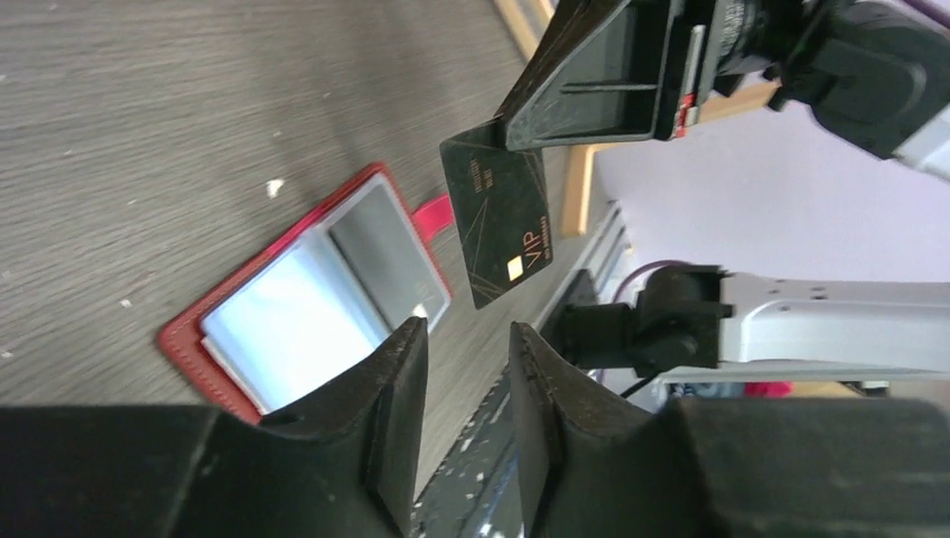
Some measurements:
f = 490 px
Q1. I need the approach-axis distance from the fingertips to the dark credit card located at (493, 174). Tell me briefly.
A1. Close to 83 millimetres.

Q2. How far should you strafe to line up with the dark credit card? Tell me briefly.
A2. Close to 10 millimetres right.

